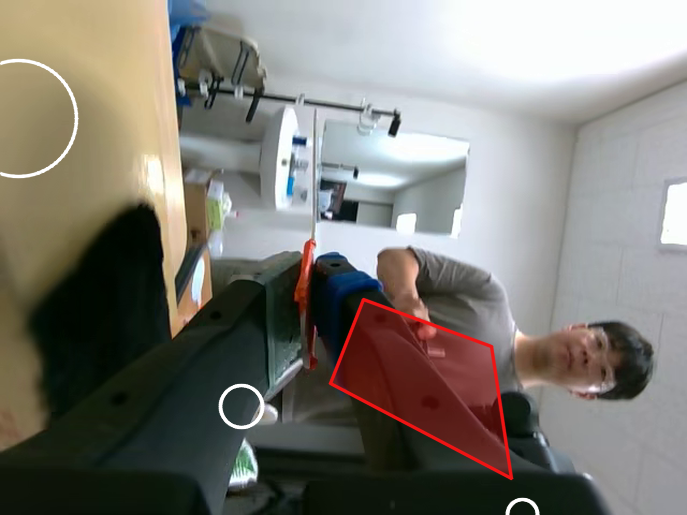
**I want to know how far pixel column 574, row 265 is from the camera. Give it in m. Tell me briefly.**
I'd estimate 2.4 m.

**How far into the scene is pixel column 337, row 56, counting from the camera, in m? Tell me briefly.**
About 2.1 m.

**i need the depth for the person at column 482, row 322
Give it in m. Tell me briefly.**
Somewhere near 1.0 m.

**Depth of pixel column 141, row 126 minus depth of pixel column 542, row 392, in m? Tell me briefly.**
-2.4 m, approximately.

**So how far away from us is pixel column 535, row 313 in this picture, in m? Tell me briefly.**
The depth is 2.6 m.

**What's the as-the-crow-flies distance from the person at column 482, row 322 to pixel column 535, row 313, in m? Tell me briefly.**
1.8 m or so.

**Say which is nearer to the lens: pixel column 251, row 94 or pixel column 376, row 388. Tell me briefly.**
Pixel column 376, row 388 is the nearer one.

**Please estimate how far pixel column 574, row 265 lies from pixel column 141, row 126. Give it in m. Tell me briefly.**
2.7 m

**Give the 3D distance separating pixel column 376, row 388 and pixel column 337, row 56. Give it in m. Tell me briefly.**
My estimate is 2.2 m.

